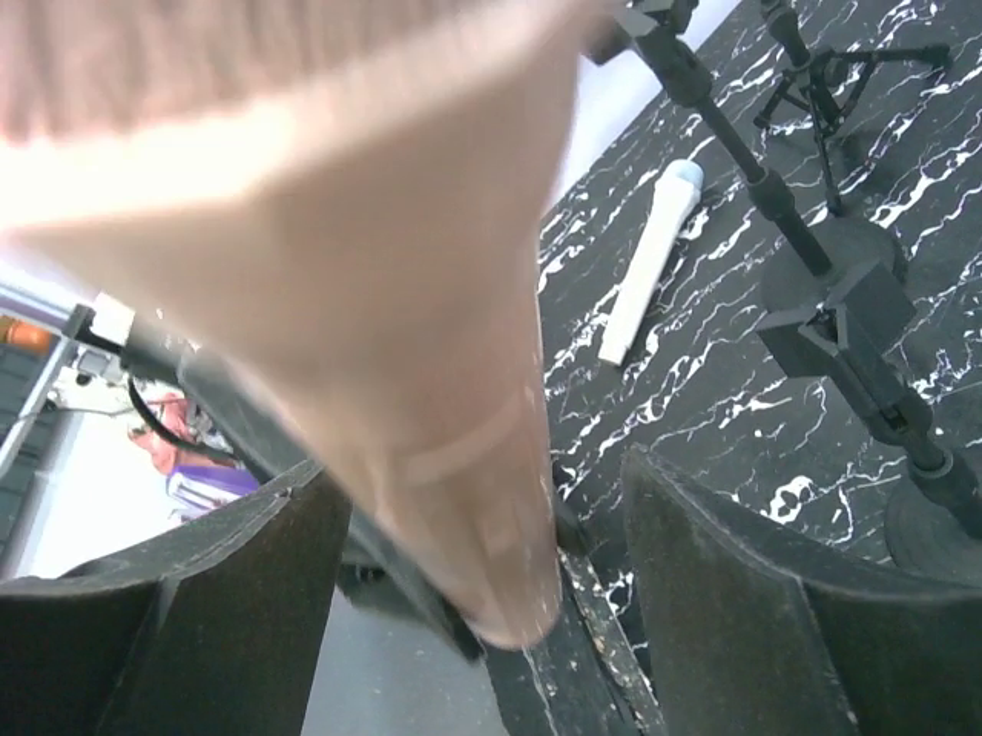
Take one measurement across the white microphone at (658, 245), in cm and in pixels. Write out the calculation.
Real size ≈ 23.2 cm
Endpoints: (616, 366), (688, 161)
Apparent size = √((688 − 616)² + (366 − 161)²) = 217 px
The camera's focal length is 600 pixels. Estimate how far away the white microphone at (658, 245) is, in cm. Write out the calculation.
Distance = focal length × real size / apparent size = 600 × 23.2 / 217 = 64.1 cm
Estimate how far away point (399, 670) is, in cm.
69.6
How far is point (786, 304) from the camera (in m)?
0.52
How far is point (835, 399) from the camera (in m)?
0.47
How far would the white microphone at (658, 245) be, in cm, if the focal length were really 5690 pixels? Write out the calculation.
Distance = focal length × real size / apparent size = 5690 × 23.2 / 217 = 608.3 cm
